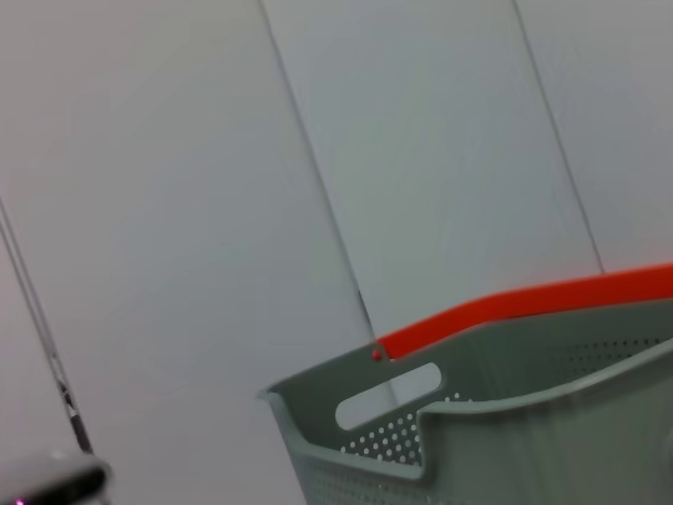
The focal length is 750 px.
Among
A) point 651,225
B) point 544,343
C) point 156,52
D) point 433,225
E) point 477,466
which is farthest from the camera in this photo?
point 156,52

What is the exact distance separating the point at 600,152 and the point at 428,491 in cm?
31.8

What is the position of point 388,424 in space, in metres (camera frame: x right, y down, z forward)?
(0.046, 0.153, 0.671)

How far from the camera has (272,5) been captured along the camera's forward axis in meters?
0.956

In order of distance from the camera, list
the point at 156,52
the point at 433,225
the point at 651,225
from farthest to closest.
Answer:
the point at 156,52 → the point at 433,225 → the point at 651,225

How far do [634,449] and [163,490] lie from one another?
653 millimetres

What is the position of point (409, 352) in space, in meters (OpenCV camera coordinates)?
(0.067, 0.092, 0.690)

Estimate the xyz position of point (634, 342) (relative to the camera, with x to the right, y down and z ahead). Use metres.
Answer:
(0.227, 0.068, 0.570)

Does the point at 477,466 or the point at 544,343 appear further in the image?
the point at 544,343

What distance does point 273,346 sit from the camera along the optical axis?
36.61 inches

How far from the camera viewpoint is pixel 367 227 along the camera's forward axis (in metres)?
0.912

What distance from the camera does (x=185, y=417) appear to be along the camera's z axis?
879mm

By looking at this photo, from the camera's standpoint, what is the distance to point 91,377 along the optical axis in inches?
33.28

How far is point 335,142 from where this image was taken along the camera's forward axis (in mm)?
914

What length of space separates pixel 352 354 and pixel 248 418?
0.286 meters

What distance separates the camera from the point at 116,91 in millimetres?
896

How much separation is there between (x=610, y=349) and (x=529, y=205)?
0.482ft

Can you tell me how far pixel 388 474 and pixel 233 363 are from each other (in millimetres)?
517

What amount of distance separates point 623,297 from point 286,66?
0.554m

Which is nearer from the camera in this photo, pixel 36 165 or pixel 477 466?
pixel 477 466

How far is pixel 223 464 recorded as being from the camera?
0.890m

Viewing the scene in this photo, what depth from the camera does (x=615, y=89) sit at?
55.3cm

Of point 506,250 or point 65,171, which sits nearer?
point 506,250
